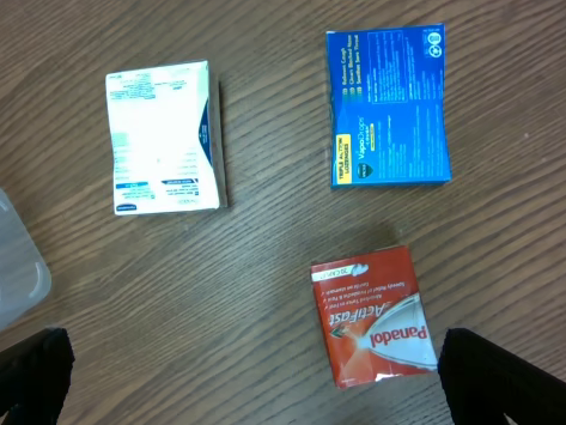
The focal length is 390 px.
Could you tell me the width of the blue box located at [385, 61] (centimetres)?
7.5 cm

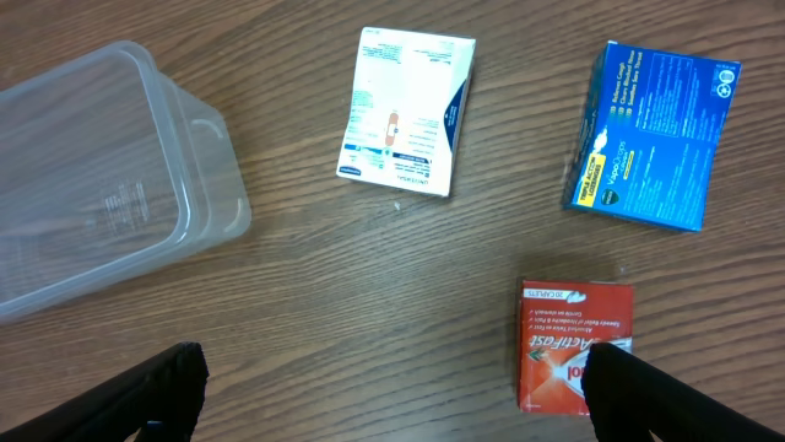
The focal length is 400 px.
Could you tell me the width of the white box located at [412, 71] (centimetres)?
7.7 cm

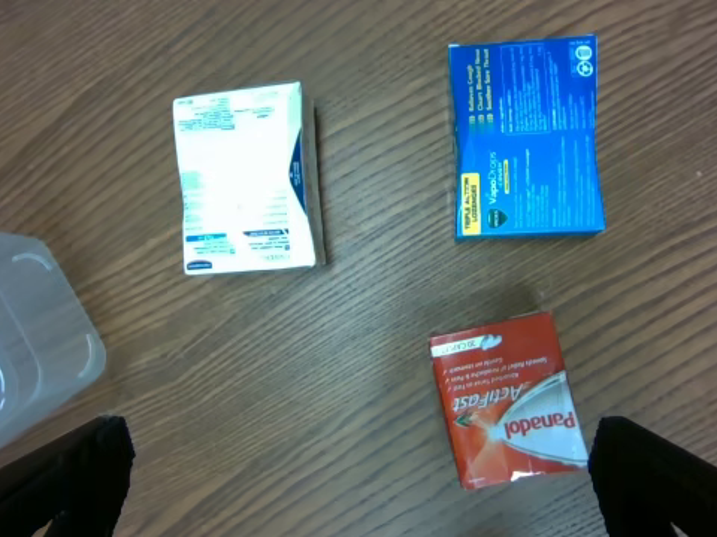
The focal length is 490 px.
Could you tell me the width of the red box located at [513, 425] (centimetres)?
6.8 cm

